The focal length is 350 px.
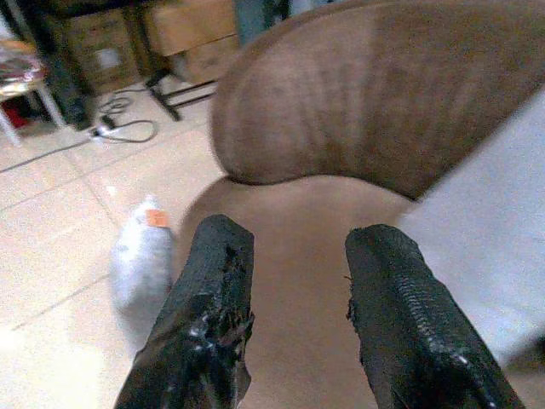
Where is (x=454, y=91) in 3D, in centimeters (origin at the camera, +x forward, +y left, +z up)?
(62.0, -32.6, 20.1)

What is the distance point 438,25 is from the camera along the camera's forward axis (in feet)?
2.050

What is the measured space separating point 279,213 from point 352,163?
0.219 metres

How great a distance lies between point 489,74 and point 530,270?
361 mm

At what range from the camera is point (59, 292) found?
1049 mm

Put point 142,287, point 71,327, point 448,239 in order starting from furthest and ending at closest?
point 71,327, point 142,287, point 448,239

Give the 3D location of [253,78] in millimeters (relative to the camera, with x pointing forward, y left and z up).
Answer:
(672, 40, 242)

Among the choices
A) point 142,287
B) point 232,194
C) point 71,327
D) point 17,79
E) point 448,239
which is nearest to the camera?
point 448,239

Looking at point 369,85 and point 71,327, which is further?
point 71,327

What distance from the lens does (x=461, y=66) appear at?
0.609m

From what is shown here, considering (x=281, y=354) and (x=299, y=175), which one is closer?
(x=281, y=354)

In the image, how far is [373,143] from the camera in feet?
2.398

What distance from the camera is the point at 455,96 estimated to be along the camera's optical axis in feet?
2.035

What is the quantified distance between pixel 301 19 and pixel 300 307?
22.16 inches

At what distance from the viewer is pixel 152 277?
0.639 meters

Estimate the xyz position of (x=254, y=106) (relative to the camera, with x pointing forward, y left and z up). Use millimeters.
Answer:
(683, 39, 190)

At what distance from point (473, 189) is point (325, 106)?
343mm

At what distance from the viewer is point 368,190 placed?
76.8 cm

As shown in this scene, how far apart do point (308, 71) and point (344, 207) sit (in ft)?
0.930

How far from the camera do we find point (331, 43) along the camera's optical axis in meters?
0.680

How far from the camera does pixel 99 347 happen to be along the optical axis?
92.4 centimetres

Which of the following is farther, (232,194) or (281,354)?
(232,194)

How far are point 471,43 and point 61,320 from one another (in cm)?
119.7
